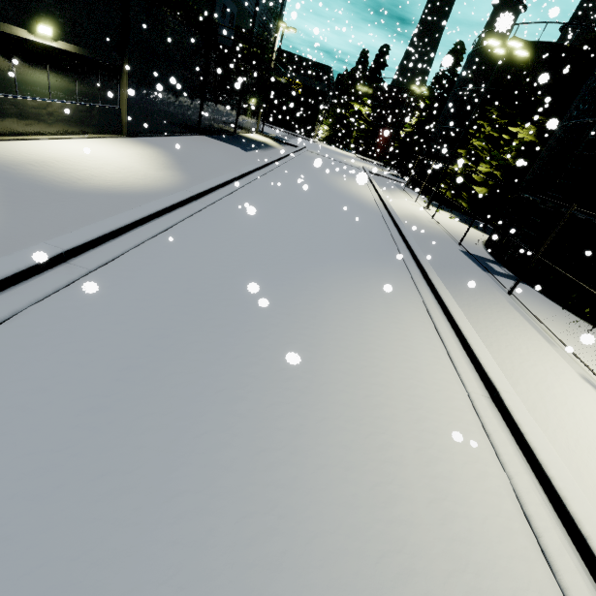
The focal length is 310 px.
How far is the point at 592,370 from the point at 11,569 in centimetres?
989

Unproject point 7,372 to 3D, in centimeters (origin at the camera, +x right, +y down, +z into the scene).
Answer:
(-300, 77, 322)

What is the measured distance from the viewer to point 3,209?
629cm

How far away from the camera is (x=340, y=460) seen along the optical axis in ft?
11.3

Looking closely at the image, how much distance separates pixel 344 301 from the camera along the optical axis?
675 cm

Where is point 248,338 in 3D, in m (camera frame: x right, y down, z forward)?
(-0.76, 0.63, 4.77)

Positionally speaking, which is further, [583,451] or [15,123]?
[15,123]

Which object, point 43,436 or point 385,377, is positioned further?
point 385,377

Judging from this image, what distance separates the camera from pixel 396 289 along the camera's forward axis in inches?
325

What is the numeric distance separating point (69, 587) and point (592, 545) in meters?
4.74

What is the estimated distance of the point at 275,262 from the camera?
746 cm

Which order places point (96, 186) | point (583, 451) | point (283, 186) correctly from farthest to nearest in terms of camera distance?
point (283, 186), point (96, 186), point (583, 451)

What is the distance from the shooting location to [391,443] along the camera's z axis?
12.7 ft

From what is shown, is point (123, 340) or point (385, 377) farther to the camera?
point (385, 377)

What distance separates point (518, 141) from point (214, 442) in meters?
27.2

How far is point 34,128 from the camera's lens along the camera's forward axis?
9679 mm

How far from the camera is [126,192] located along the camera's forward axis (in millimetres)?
9031

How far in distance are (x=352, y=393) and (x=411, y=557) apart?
1892 millimetres

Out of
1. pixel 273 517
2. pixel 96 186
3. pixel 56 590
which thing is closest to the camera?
pixel 56 590

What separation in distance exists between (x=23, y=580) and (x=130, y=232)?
568 cm

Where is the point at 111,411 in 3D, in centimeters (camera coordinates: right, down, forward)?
(-190, 116, 319)

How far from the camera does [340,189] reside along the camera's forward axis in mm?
19551

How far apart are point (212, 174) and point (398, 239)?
8575mm
